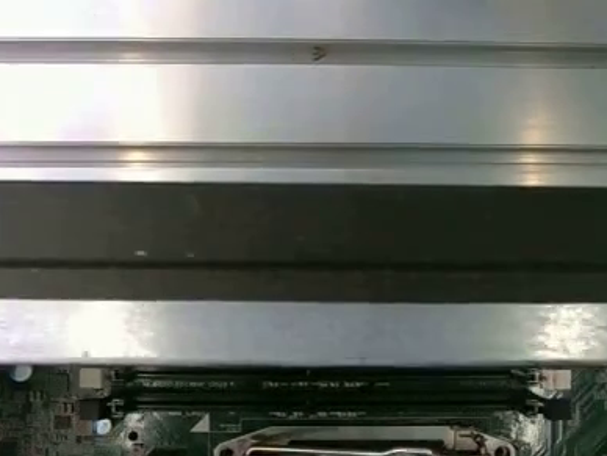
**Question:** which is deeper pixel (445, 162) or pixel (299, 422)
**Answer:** Pixel (445, 162).

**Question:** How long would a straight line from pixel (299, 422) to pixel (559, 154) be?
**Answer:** 5.7in.

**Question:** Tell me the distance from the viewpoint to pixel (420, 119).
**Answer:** 9.6in.

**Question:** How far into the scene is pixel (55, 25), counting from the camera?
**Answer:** 9.5in.

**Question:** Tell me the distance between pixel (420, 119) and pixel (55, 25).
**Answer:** 5.7in.

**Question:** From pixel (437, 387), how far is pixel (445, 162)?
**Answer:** 3.5in.

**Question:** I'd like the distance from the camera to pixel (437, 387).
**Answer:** 8.0in.

